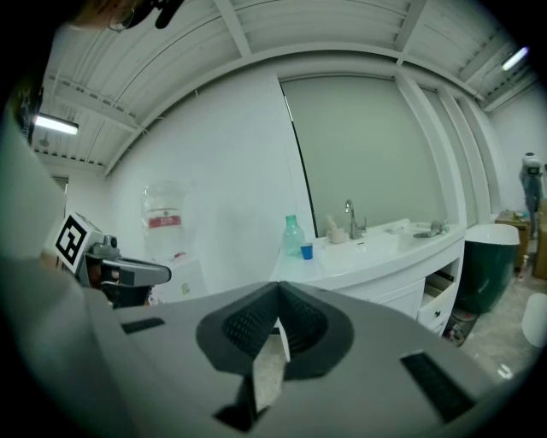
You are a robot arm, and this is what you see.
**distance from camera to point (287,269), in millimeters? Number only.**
530

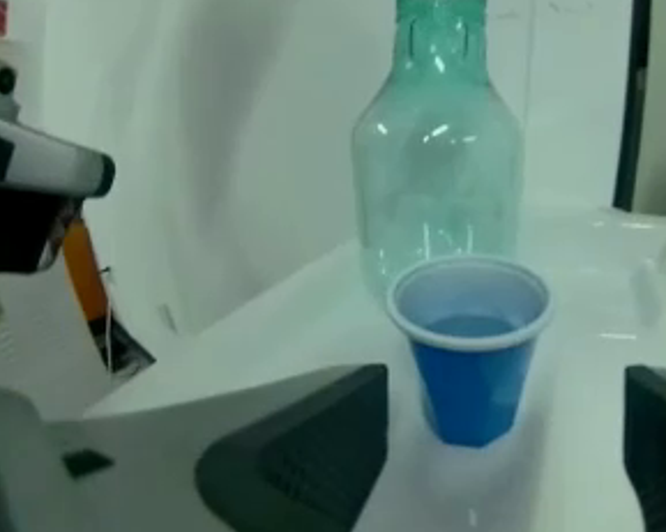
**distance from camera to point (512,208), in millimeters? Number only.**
218

